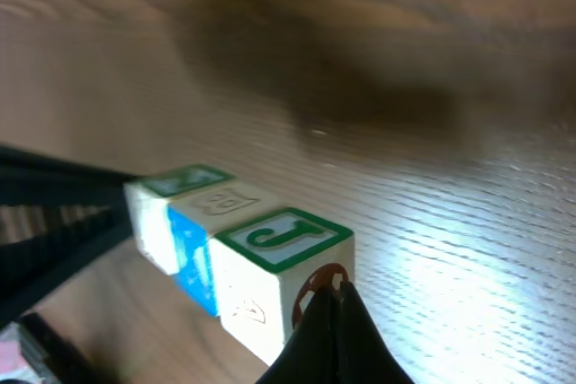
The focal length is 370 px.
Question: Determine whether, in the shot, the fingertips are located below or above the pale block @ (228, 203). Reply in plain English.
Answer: In the shot, the fingertips are below the pale block @ (228, 203).

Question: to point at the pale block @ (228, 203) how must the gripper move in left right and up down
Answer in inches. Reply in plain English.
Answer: 1.4 inches to the left and 0.4 inches up to line up with the pale block @ (228, 203).

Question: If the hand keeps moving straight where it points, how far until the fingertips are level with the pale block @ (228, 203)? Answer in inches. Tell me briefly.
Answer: Approximately 1.6 inches.

